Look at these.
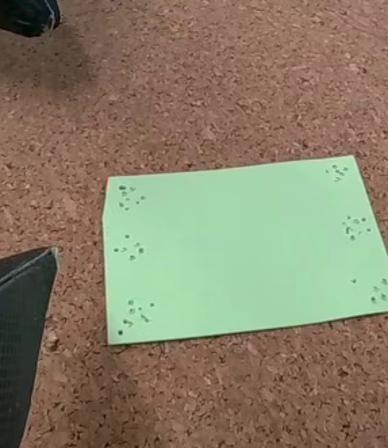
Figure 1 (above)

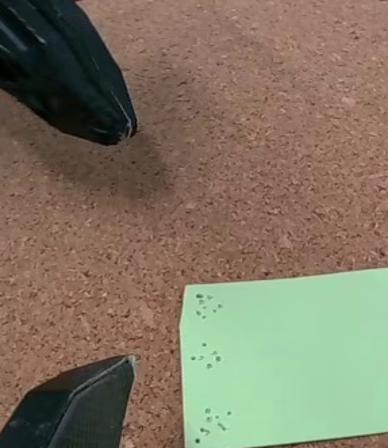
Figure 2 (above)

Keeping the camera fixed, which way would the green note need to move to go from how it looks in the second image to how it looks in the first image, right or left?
Left
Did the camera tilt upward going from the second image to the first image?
No
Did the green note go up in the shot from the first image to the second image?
No
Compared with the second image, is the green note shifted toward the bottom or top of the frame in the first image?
Top
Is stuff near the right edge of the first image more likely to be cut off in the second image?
Yes
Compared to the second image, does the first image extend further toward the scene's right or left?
Right
